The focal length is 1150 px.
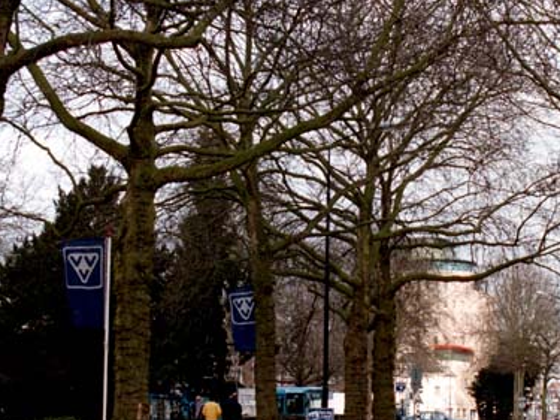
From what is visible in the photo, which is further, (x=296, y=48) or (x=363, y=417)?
(x=363, y=417)

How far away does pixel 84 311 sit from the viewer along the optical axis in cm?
2673

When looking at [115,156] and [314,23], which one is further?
[115,156]

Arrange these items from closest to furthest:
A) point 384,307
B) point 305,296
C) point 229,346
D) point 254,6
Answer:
point 254,6 < point 384,307 < point 229,346 < point 305,296

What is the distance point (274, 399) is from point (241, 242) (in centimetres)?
608

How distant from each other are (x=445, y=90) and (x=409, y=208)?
43.1 feet

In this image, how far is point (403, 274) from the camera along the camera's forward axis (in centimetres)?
4834

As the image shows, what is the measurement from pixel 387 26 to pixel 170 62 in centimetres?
765

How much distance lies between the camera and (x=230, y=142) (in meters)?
32.7

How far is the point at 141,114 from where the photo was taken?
2578 cm

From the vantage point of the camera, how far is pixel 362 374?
41789 millimetres

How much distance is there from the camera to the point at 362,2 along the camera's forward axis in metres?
23.0

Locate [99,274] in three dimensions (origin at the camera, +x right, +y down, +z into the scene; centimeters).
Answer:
(-420, 151, 2711)

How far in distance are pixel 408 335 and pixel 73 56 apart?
47805 mm

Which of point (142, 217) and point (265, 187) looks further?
point (265, 187)

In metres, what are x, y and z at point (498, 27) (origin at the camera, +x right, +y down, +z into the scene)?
(3.85, -3.21, 20.32)

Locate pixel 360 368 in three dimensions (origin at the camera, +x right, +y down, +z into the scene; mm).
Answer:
(2962, 5821, 41992)

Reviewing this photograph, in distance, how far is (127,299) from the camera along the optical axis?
82.2ft

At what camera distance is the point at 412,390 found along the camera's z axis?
58.7m

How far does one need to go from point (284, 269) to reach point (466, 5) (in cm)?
2051

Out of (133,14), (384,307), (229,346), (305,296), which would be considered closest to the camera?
(133,14)

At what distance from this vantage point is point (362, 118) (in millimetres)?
36592

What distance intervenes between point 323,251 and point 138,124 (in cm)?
1963
